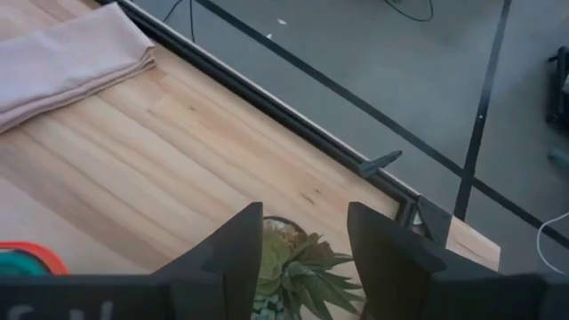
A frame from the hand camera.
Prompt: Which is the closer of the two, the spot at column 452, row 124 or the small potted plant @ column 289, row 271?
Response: The small potted plant @ column 289, row 271, I think.

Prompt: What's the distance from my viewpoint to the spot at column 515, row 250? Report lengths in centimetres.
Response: It's about 160.4 centimetres away.

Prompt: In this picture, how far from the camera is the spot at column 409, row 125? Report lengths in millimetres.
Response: About 1770 millimetres.

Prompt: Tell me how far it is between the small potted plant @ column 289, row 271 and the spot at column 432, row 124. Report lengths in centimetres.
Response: Looks like 185.6 centimetres.

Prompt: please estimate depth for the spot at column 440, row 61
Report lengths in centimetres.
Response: It's about 214.9 centimetres away.

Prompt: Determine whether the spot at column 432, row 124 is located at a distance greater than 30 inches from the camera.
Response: Yes

